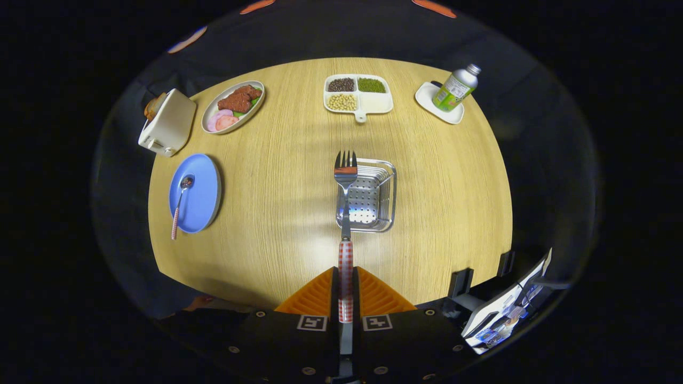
<question>When you look at this picture and think about how far things are from the camera, which would you say is nearer, the blue plate located at [203, 200] or the fork located at [346, 176]?
A) the blue plate B) the fork</question>
<answer>B</answer>
<question>please estimate depth for the metal cutlery holder located at [373, 196]
A) 142 millimeters B) 680 millimeters C) 311 millimeters D) 1487 millimeters</question>
<answer>C</answer>
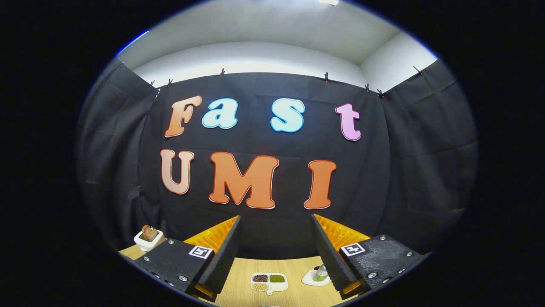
<question>please estimate depth for the spot at [278, 142]
A) 422 millimeters B) 154 millimeters C) 255 millimeters D) 699 millimeters</question>
<answer>D</answer>
